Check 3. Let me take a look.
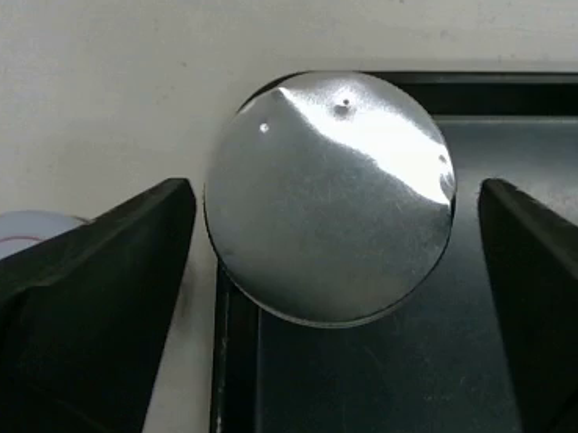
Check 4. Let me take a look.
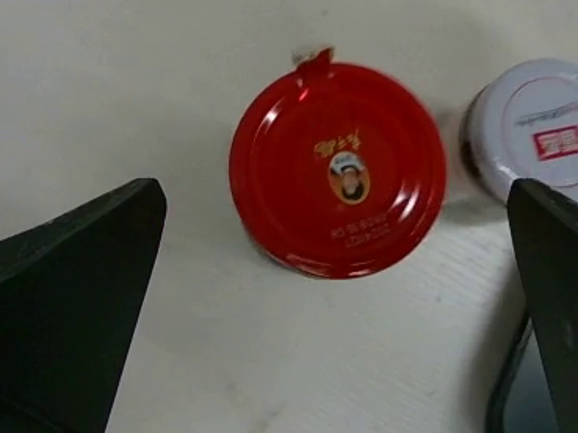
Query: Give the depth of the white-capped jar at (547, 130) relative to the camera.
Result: 23.8 centimetres
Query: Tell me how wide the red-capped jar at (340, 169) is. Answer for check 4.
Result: 6.5 centimetres
